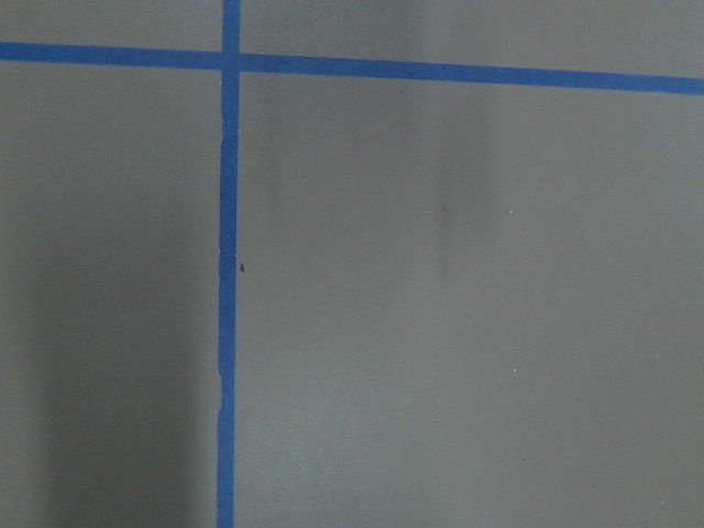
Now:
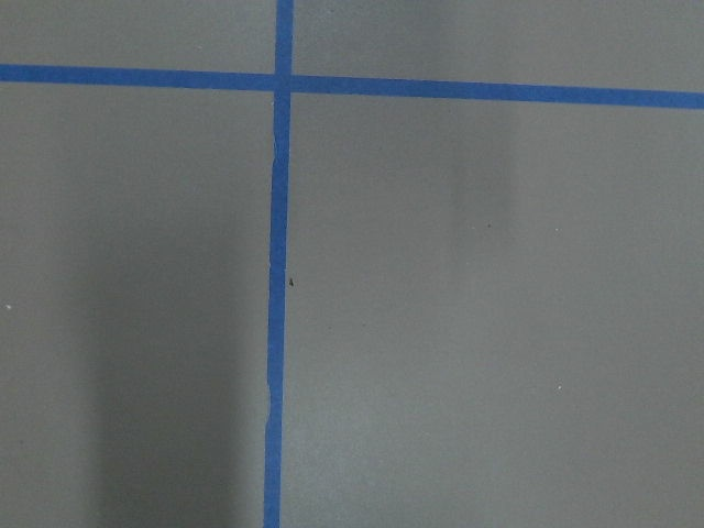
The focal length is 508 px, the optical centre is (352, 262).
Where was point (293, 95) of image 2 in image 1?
[241, 74]
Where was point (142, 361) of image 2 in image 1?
[86, 351]
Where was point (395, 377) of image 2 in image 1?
[350, 364]
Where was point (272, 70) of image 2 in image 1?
[219, 48]
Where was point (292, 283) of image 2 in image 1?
[242, 268]
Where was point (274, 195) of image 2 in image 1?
[223, 178]
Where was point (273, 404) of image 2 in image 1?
[225, 393]
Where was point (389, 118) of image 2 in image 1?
[342, 99]
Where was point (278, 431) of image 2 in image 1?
[231, 421]
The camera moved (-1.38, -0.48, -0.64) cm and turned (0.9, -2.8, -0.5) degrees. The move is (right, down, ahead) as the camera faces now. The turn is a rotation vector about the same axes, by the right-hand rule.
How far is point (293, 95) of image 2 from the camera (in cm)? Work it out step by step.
Same point in image 1: (241, 74)
Lens distortion: small
Without the rotation = (241, 74) rotated by (-0.9, 2.8, 0.5) degrees = (269, 84)
Shift in x = 269 − 293 = -24 px
Pixels from centre = 269 − 352 = -83 px
Depth = (focal length × move right − pixels from centre × move ahead) / shift = (508 × (-1.38) − (-83) × (-0.64)) / (-24) = (-701.04 − 53.12) / (-24) = -754.16 / (-24) = 31.4 cm
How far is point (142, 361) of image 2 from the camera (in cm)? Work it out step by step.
Same point in image 1: (86, 351)
Lens distortion: small
Without the rotation = (86, 351) rotated by (-0.9, 2.8, 0.5) degrees = (115, 355)
Shift in x = 115 − 142 = -27 px
Pixels from centre = 115 − 352 = -237 px
Depth = (focal length × move right − pixels from centre × move ahead) / shift = (508 × (-1.38) − (-237) × (-0.64)) / (-27) = (-701.04 − 151.68) / (-27) = -852.72 / (-27) = 31.6 cm
